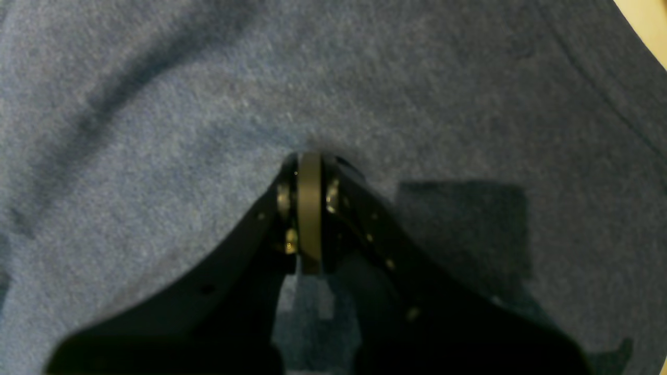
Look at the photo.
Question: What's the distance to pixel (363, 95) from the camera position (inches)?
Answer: around 4.4 in

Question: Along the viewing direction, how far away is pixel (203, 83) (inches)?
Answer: around 4.9 in

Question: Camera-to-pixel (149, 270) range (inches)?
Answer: around 5.5 in

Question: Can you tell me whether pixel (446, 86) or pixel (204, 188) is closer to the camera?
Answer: pixel (446, 86)

